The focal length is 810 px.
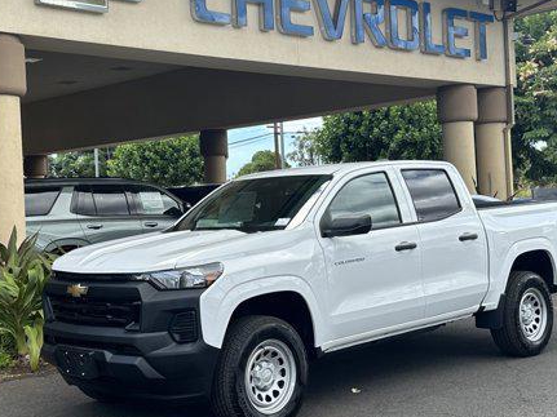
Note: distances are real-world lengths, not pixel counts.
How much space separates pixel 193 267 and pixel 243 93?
45.4ft

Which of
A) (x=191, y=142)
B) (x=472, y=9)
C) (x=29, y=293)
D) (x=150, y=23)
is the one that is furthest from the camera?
(x=191, y=142)

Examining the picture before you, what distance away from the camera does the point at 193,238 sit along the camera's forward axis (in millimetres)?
6001

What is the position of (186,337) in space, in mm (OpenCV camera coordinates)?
(-585, 822, 5172)

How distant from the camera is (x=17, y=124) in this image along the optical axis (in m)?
9.25

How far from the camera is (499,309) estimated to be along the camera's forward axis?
751 centimetres

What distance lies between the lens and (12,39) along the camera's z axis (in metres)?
8.99

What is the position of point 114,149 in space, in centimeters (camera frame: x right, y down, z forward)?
(-1186, -429, 5798)

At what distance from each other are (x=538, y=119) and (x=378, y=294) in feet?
73.7

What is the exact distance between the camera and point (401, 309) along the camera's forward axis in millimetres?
6484

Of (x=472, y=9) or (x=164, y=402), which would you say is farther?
(x=472, y=9)

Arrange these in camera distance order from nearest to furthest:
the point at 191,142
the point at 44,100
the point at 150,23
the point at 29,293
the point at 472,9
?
1. the point at 29,293
2. the point at 150,23
3. the point at 472,9
4. the point at 44,100
5. the point at 191,142

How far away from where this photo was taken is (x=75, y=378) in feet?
18.1

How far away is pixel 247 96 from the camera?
61.4 ft

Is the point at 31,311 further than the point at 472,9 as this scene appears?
No

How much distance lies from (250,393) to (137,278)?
1067mm

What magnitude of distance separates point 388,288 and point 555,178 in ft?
89.0

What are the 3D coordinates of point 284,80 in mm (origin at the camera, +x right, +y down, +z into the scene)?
(143, -2839, 17965)

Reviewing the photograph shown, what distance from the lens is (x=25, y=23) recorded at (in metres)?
8.97

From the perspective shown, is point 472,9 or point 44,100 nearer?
point 472,9

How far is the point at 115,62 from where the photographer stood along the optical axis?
53.2 feet

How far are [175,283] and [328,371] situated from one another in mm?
2614

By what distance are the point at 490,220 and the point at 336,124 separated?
74.3 feet
